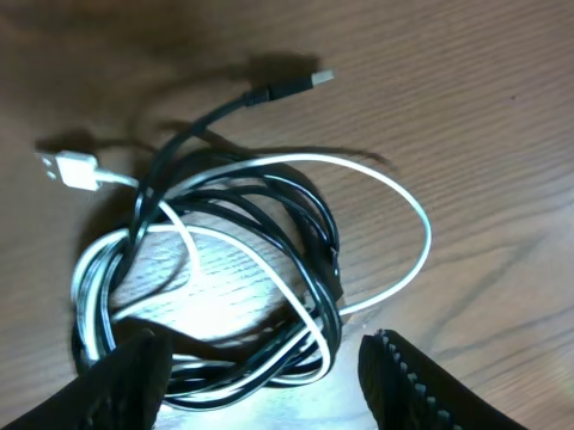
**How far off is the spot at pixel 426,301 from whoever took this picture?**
239 millimeters

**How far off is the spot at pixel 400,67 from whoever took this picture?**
197 millimeters

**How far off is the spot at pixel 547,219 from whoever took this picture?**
251 millimeters

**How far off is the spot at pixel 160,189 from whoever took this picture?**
165 millimeters

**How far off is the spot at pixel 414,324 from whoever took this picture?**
241 millimeters

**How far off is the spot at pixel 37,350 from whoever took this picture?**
178 millimeters

